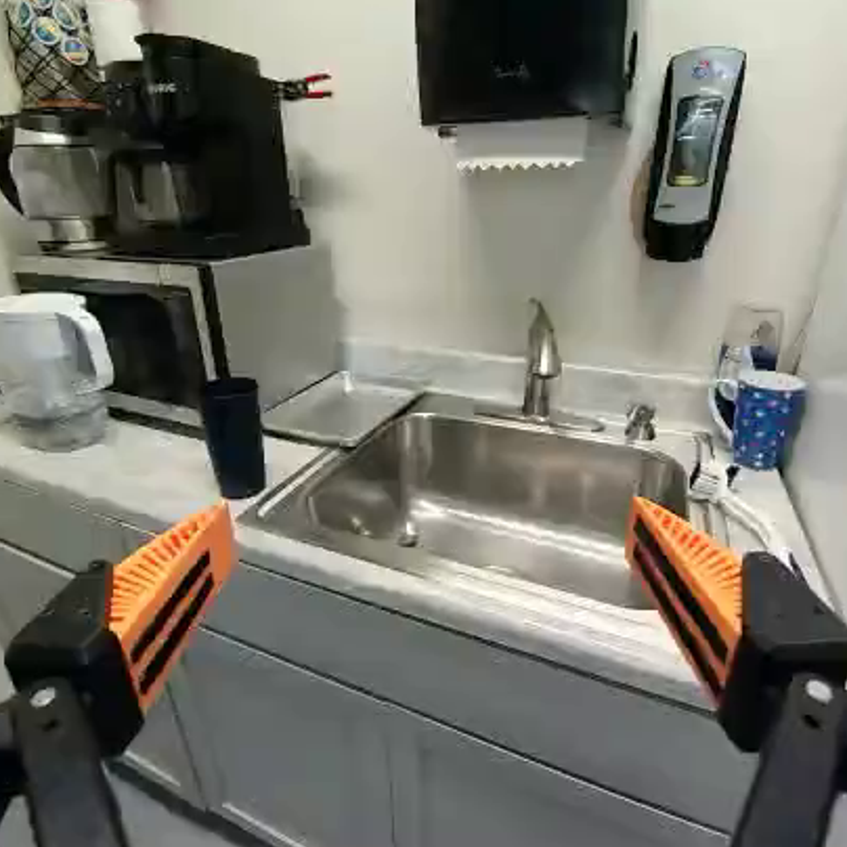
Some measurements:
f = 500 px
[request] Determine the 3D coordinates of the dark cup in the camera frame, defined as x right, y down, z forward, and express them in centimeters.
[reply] (-27.8, 2.2, 71.0)
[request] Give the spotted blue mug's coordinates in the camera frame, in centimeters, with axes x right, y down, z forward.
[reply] (50.8, 1.7, 74.1)
